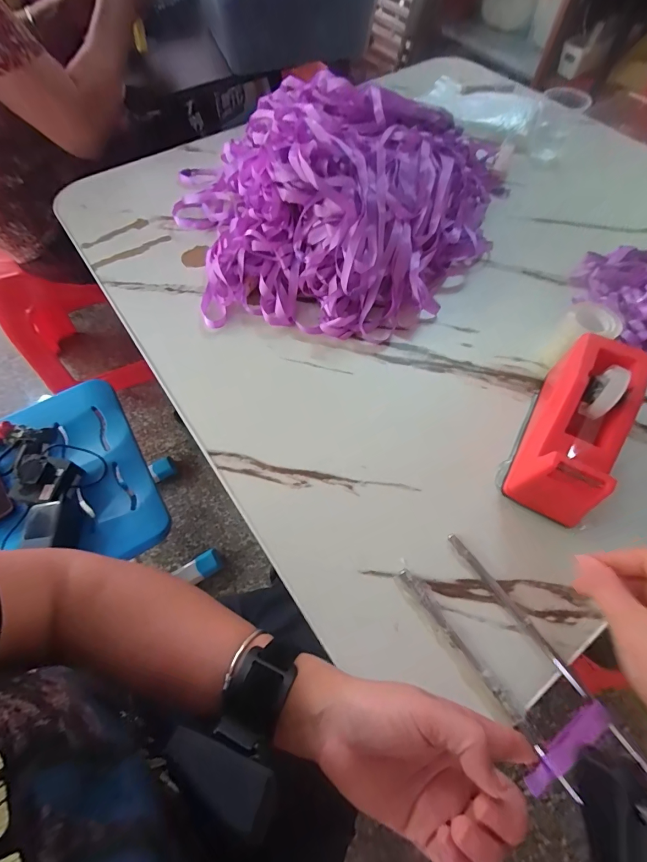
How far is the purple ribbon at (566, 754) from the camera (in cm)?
24.2
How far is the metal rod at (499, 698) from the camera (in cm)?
26.3
